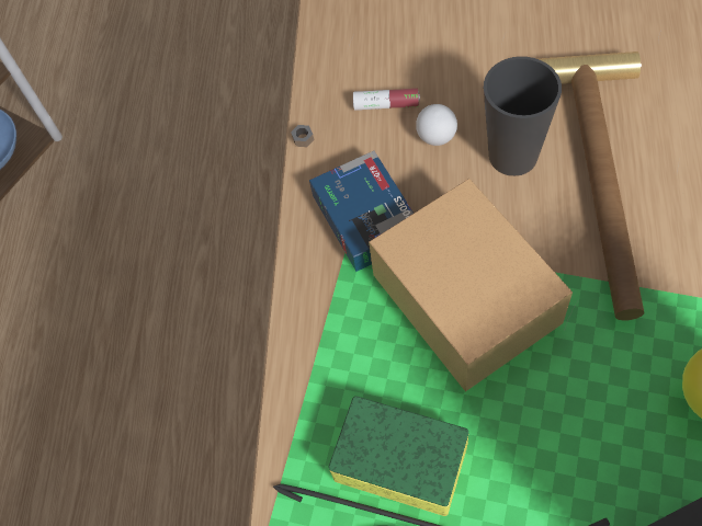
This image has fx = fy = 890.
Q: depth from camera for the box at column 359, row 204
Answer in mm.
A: 812 millimeters
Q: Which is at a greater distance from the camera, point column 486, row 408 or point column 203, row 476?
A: point column 203, row 476
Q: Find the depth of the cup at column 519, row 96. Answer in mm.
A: 819 millimeters
